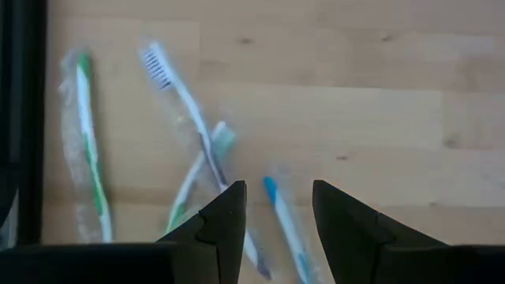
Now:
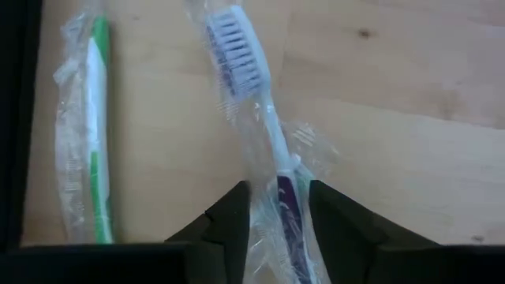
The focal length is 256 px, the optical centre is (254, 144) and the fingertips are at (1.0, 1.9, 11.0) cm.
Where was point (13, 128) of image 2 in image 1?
[34, 123]
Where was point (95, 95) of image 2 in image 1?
[84, 101]
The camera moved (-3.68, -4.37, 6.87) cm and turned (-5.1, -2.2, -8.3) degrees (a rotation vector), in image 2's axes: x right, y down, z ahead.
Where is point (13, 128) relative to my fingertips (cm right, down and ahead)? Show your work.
Same point in image 1: (34, 123)
Lens distortion: small
Corrected for the turn = (34, 123) rotated by (5.1, 2.2, 8.3) degrees = (54, 70)
Shift in y = 70 - 128 = -58 px
Pixels from centre = 70 - 144 = -74 px
Depth = (focal length * move down - pixels from centre * move ahead) / shift = (256 * (-4.37) - (-74) * 6.87) / (-58) = (-1118.72 - (-508.38)) / (-58) = -610.34 / (-58) = 10.5 cm
Right of the camera = (x - centre x) * depth / focal length = (13 - 254) * 10.5 / 256 = -9.9 cm
Down from the camera = (y - centre y) * depth / focal length = (128 - 144) * 10.5 / 256 = -0.7 cm
From the fingertips = (right, down, depth) - fingertips = (-9.9, -0.7, 10.5) - (1.0, 1.9, 11.0) = (-10.9, -2.6, -0.5) cm
Would the fingertips close on that exact spot? no
